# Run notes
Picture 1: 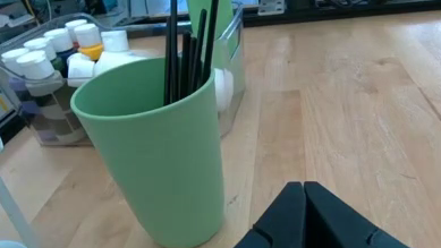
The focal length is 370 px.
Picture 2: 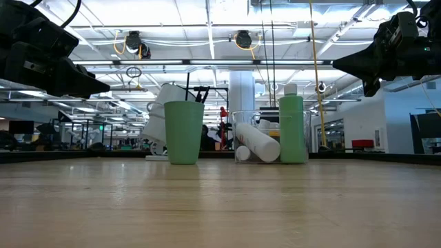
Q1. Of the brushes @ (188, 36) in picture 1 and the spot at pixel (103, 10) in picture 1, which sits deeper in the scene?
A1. the spot at pixel (103, 10) in picture 1

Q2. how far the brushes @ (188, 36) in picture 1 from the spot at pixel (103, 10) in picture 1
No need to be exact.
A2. 500 cm

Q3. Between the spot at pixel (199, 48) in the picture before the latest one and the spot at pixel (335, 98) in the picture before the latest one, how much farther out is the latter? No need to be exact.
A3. 19 cm

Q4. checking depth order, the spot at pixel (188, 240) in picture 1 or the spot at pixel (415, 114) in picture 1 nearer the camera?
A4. the spot at pixel (188, 240) in picture 1

